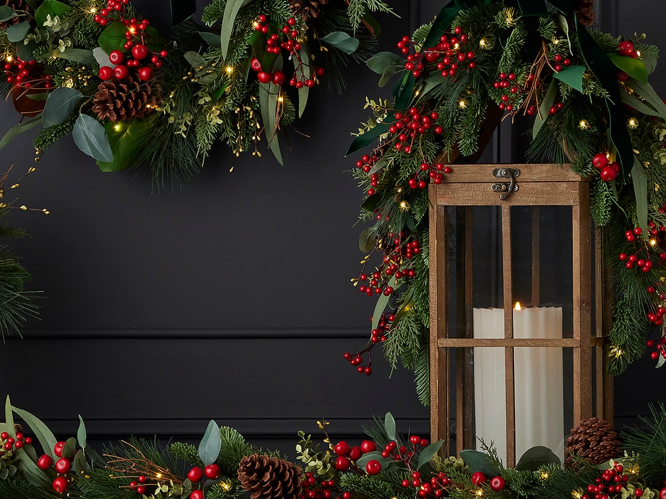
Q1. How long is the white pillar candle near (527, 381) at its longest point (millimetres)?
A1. It's 201 millimetres long.

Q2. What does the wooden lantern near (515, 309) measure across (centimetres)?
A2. Approximately 23.1 centimetres.

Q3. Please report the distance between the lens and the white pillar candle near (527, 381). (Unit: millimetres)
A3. Around 1762 millimetres.

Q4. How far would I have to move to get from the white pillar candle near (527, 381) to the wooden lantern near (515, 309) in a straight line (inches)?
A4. Around 3.8 inches.

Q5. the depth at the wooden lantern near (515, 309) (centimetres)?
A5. It's 176.0 centimetres away.

